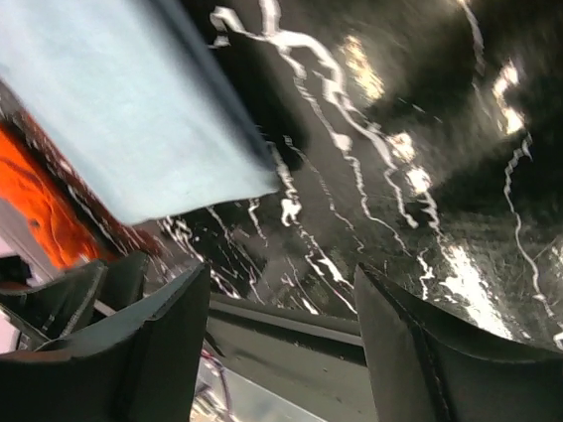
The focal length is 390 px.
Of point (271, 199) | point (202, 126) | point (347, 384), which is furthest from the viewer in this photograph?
point (347, 384)

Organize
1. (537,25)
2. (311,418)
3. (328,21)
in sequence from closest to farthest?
(537,25) < (328,21) < (311,418)

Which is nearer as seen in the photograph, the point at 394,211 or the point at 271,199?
the point at 394,211

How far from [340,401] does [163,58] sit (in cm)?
28.4

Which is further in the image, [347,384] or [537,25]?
[347,384]

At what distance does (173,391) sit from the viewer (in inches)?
4.00

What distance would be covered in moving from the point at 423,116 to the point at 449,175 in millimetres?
20

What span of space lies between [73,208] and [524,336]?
54.7 centimetres

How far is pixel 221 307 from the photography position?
0.382 metres

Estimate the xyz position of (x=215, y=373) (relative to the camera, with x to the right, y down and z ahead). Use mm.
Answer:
(-106, 263, 620)

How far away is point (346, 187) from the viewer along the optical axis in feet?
0.500

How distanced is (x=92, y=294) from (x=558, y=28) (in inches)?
13.81

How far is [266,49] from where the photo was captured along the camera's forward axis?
0.443ft

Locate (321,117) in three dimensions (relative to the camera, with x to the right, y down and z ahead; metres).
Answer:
(0.014, -0.033, 0.138)

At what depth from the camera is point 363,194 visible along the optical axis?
0.148 m

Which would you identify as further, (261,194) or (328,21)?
(261,194)

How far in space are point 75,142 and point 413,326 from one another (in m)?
0.281

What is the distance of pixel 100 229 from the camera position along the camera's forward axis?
0.542 meters

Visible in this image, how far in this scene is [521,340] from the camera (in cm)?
14.0

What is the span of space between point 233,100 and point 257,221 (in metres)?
0.078

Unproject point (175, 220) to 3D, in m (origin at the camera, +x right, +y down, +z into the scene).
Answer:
(-0.085, 0.008, 0.311)

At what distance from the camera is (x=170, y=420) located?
0.324 ft

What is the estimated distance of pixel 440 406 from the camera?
2.69 inches
